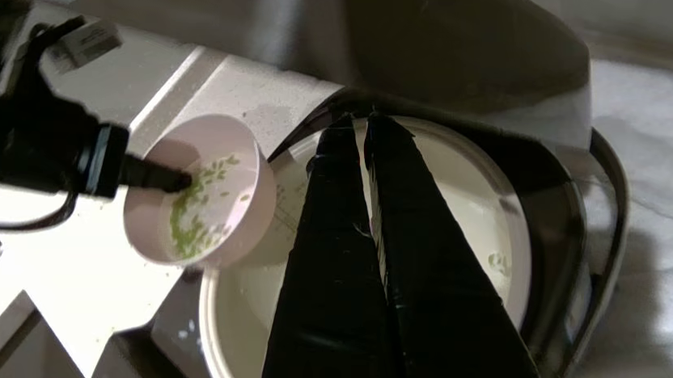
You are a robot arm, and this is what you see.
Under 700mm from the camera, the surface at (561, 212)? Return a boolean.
true

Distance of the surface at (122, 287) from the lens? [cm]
Maybe 69.3cm.

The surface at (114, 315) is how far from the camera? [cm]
Somewhere near 67.4cm.

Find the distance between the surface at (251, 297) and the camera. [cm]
Its depth is about 42.5cm.

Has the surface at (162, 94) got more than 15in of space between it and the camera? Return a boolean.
true

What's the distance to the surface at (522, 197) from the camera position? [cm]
Somewhere near 33.0cm.

